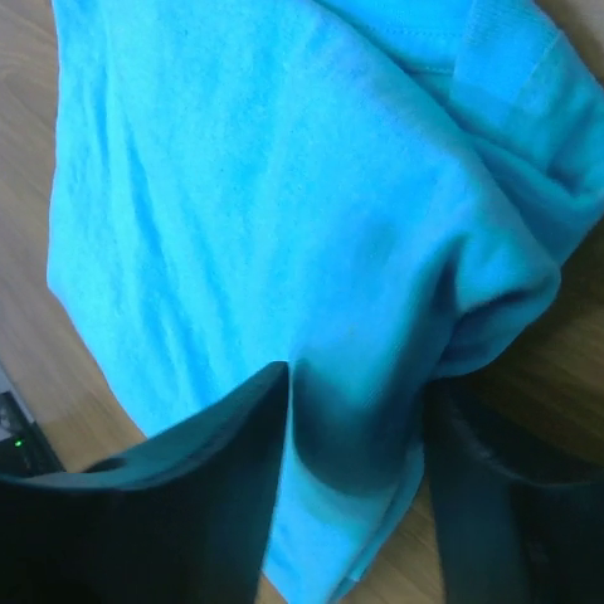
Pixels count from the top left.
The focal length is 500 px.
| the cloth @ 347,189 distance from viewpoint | 12.4 cm |
